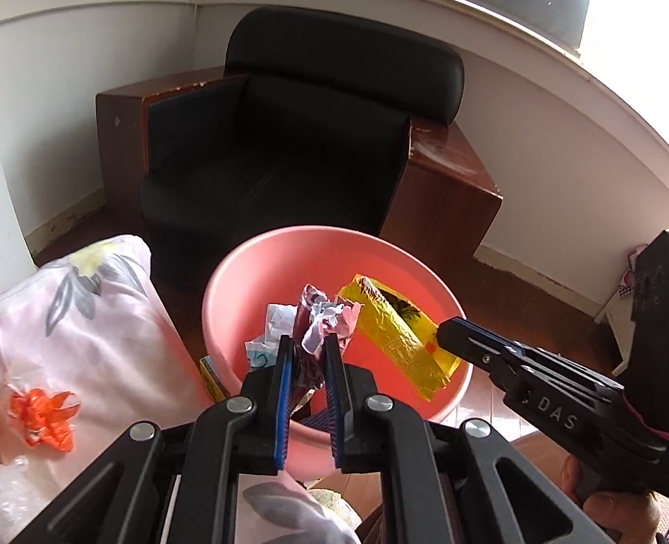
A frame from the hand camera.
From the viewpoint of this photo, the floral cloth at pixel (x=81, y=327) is 7.7 inches away.
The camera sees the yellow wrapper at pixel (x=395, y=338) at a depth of 7.4 inches.
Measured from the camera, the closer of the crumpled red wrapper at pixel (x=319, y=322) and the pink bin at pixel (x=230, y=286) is the crumpled red wrapper.
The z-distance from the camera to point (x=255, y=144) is 33.7 inches.
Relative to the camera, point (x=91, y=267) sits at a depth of 8.9 inches.
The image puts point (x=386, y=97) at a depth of 33.8 inches.
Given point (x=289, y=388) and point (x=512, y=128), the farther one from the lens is point (x=512, y=128).
